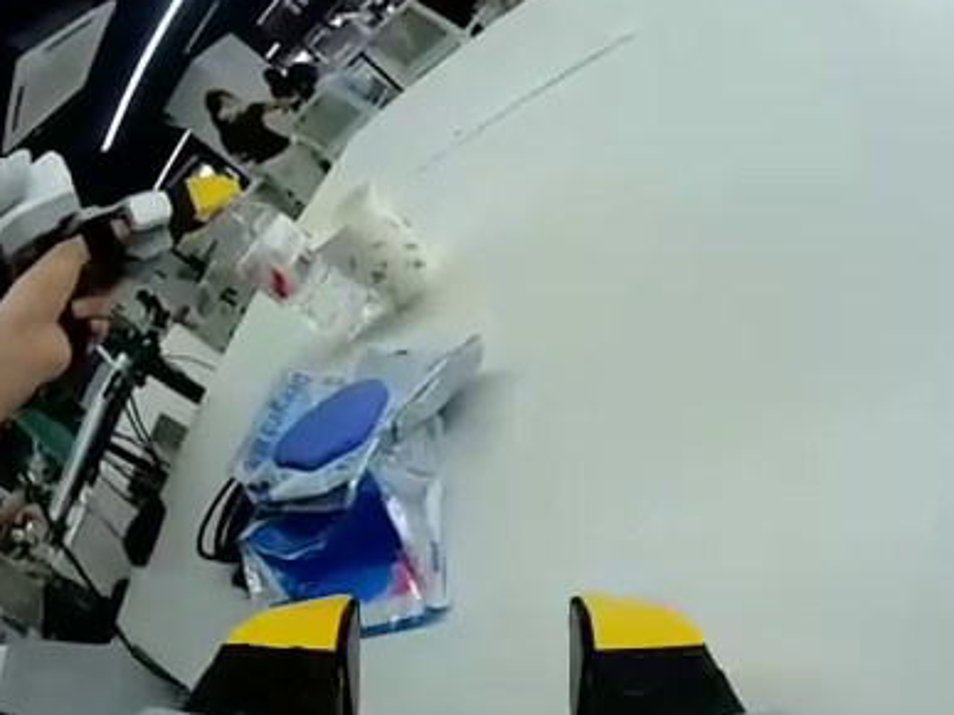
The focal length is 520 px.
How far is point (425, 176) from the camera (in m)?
0.55
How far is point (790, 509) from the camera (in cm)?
12.6
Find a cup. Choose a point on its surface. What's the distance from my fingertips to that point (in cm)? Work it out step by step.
Where the fingertips would meet: at (495, 579), depth ~ 12.8 cm
Cup: at (373, 245), depth ~ 34.5 cm
Forward = object depth - fingertip depth = 34.5 - 12.8 = 21.7 cm
Right of the fingertips ~ -6.4 cm
Down from the fingertips ~ -13.8 cm
Distance = sqrt(forward**2 + right**2 + down**2) = sqrt(21.7**2 + (-6.4)**2 + (-13.8)**2) = 26.5 cm
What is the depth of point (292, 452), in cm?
29.8
